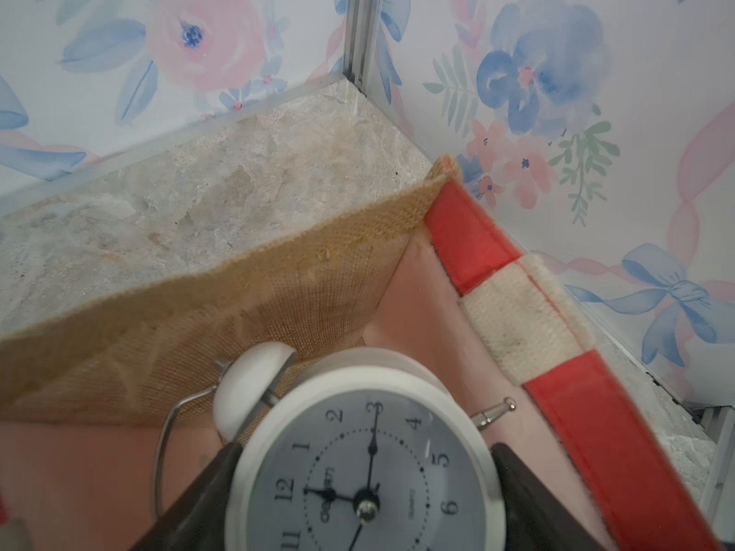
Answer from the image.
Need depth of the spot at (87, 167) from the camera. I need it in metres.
About 0.384 m from the camera.
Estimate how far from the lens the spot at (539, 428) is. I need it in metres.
It's about 0.135 m away.
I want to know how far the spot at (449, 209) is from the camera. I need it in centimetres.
Estimated at 13.6 cm.
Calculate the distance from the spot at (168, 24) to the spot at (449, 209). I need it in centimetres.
About 41.4 cm, straight-line.
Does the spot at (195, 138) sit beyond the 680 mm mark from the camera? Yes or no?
No.
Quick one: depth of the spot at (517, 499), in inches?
Estimated at 2.9 in.
